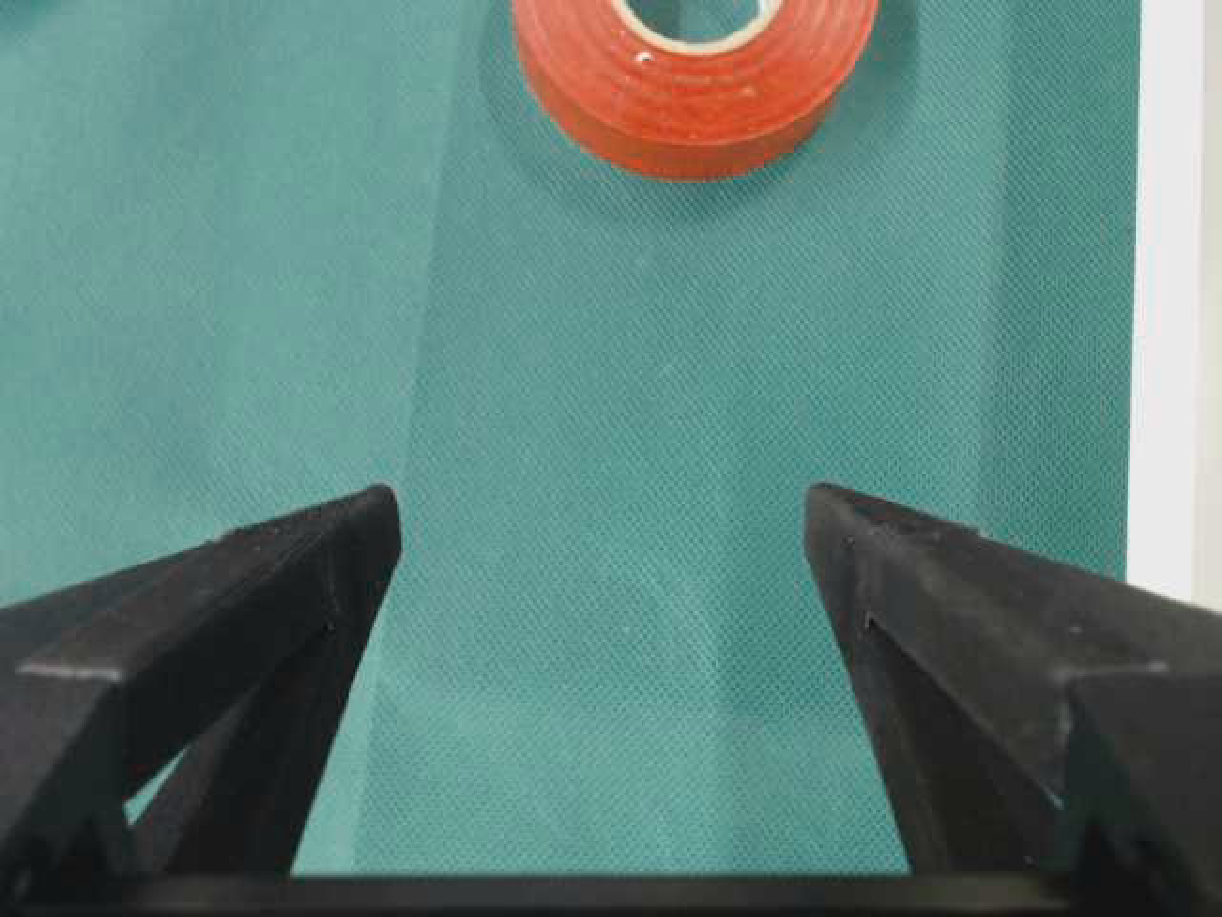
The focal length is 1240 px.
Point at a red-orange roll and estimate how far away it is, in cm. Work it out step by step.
Pixel: (659, 106)
Edge pixels: (533, 89), (839, 89)
Apparent size = 839 - 533 = 306 px
True size ≈ 6.1 cm
Depth = focal length * true size / apparent size = 1240 * 6.1 / 306 = 24.7 cm
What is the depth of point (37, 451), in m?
0.248
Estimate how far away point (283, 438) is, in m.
0.250
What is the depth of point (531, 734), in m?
0.242
